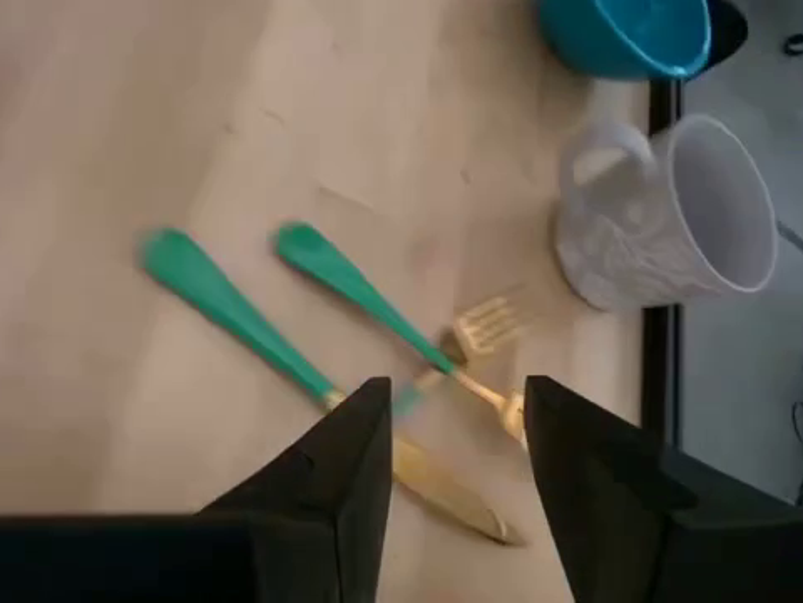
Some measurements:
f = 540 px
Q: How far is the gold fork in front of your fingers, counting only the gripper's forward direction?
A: 0.192 meters.
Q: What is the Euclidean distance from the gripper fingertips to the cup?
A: 0.217 meters.
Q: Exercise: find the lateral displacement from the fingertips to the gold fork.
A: 0.038 meters right.
